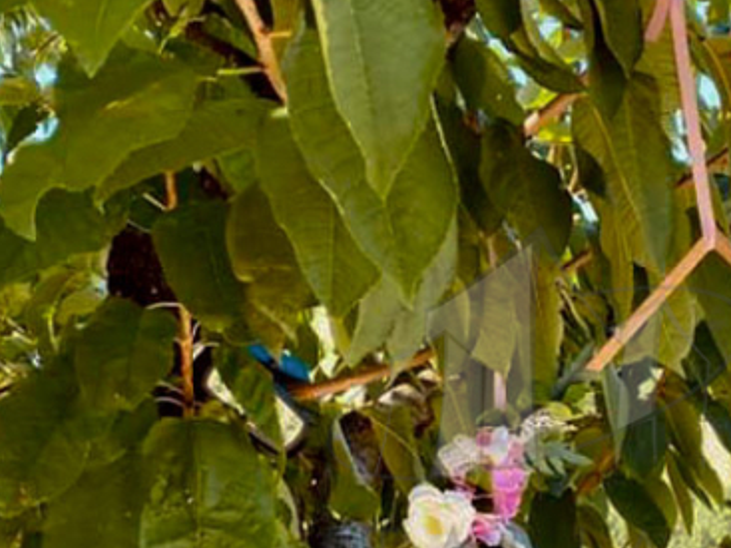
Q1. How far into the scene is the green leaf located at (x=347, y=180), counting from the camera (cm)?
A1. 102.7

